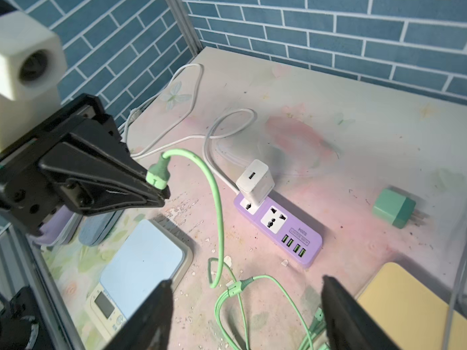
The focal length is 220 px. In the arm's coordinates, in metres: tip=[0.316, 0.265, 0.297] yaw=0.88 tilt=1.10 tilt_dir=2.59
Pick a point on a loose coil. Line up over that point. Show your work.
Loose coil: pixel (235, 288)
Spot straight below the gripper: (295, 319)
Gap right in the picture ≈ -0.089 m
Gap up in the picture ≈ 0.038 m
Picture right, in the arm's axes = (cos(yaw), sin(yaw)) = (cos(0.88), sin(0.88)) = (0.637, 0.771)
Picture up, in the arm's axes = (-sin(yaw), cos(yaw)) = (-0.771, 0.637)
Move = gap right × picture right + gap up × picture up = -0.089 × (0.637, 0.771) + 0.038 × (-0.771, 0.637) = (-0.086, -0.044) m
Target = tip + move = (0.316, 0.265) + (-0.086, -0.044) = (0.230, 0.221) m
Distance to move = √((-0.086)² + (-0.044)²) = 0.097 m
Lined up before the move (within 0.02 m)? 0.097 ≥ 0.02, so no
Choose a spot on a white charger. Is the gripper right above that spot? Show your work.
White charger: pixel (256, 180)
Spot straight below the gripper: (295, 319)
Gap right in the picture ≈ -0.032 m
Gap up in the picture ≈ 0.168 m
Picture right, in the arm's axes = (cos(yaw), sin(yaw)) = (cos(0.88), sin(0.88)) = (0.637, 0.771)
Picture up, in the arm's axes = (-sin(yaw), cos(yaw)) = (-0.771, 0.637)
Move = gap right × picture right + gap up × picture up = -0.032 × (0.637, 0.771) + 0.168 × (-0.771, 0.637) = (-0.150, 0.082) m
Target = tip + move = (0.316, 0.265) + (-0.150, 0.082) = (0.166, 0.347) m
Distance to move = √((-0.150)² + 0.082²) = 0.171 m
Lined up (within 0.02 m)? 0.171 ≥ 0.02, so no
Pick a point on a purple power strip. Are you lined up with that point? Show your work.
Purple power strip: pixel (277, 226)
Spot straight below the gripper: (295, 319)
Gap right in the picture ≈ -0.011 m
Gap up in the picture ≈ 0.117 m
Picture right, in the arm's axes = (cos(yaw), sin(yaw)) = (cos(0.88), sin(0.88)) = (0.637, 0.771)
Picture up, in the arm's axes = (-sin(yaw), cos(yaw)) = (-0.771, 0.637)
Move = gap right × picture right + gap up × picture up = -0.011 × (0.637, 0.771) + 0.117 × (-0.771, 0.637) = (-0.097, 0.066) m
Target = tip + move = (0.316, 0.265) + (-0.097, 0.066) = (0.219, 0.331) m
Distance to move = √((-0.097)² + 0.066²) = 0.117 m
Lined up (within 0.02 m)? 0.117 ≥ 0.02, so no
